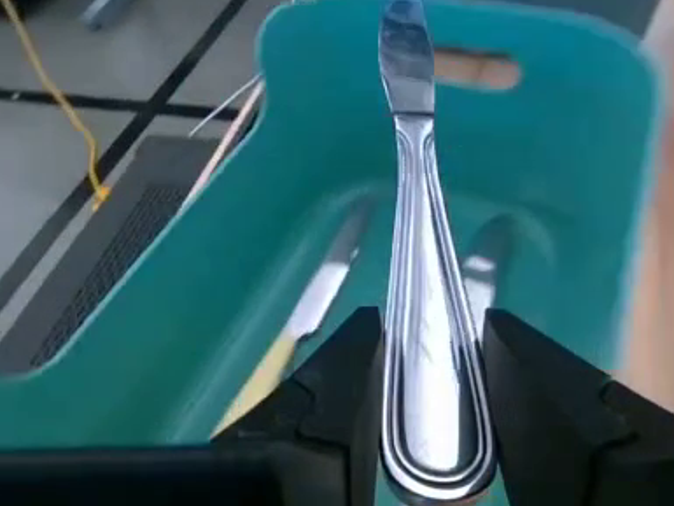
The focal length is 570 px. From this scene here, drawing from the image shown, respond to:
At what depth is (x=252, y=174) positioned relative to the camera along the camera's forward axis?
0.287m

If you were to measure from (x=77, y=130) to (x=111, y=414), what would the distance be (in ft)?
6.449

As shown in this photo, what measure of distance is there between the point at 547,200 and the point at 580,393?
24.6 cm

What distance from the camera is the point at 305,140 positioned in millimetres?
313

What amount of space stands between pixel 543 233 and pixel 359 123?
0.391ft

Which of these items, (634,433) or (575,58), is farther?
(575,58)

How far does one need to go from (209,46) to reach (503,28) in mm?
2173

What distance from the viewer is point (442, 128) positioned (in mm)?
305

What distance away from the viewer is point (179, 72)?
2.132 m

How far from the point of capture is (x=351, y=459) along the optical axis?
6.6 centimetres

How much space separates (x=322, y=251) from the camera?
322 mm

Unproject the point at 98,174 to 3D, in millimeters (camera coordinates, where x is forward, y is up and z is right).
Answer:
(1807, 245, -731)

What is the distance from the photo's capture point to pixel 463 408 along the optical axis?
0.315 ft

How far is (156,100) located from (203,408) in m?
1.938

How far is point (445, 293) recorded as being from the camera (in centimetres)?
11.1

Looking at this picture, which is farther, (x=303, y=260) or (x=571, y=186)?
(x=303, y=260)

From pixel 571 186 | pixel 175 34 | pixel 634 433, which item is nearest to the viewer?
pixel 634 433

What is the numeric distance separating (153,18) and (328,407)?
2.694 meters

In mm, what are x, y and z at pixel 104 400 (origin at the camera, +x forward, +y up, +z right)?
(239, -60, -94)

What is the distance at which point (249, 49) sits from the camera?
7.134 ft

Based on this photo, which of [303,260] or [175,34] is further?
[175,34]

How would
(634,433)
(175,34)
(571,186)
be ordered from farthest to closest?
1. (175,34)
2. (571,186)
3. (634,433)

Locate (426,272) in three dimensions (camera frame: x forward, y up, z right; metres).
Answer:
(0.115, -0.004, 0.018)
